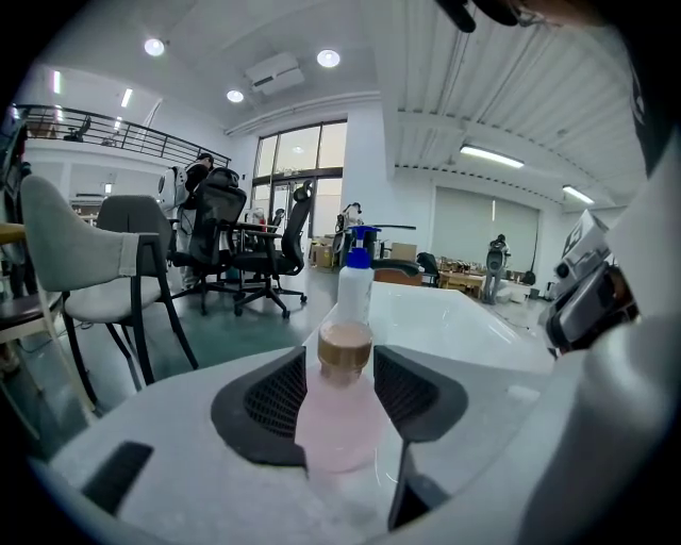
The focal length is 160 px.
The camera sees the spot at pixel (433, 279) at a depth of 3.4 m.
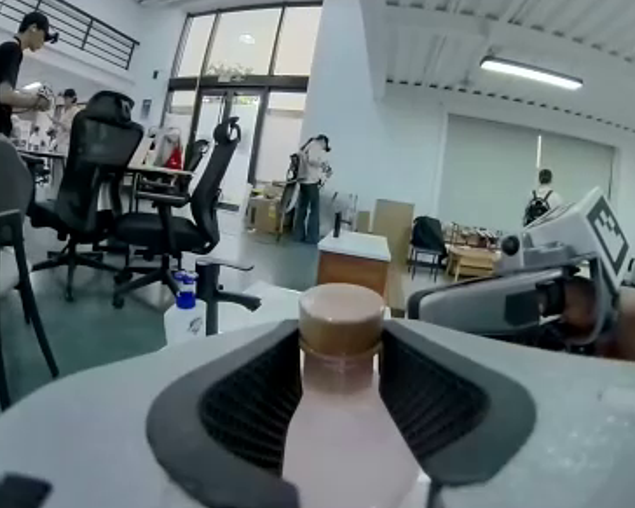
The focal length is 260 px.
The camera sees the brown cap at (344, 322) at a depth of 0.1 m.
